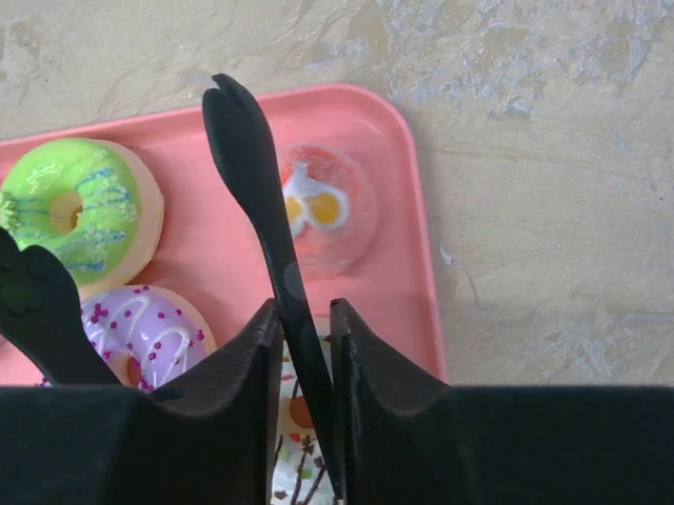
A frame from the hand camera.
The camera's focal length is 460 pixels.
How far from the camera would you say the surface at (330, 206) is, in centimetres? The depth is 15.8 cm.
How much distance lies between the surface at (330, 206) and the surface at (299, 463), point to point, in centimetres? ~8.3 cm
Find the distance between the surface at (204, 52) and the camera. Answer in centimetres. Depth: 21.4 cm.
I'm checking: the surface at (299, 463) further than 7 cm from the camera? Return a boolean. true
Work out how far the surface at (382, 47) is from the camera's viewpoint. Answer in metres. It's roughly 0.204 m from the lens.
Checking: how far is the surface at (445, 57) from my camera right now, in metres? About 0.201 m.
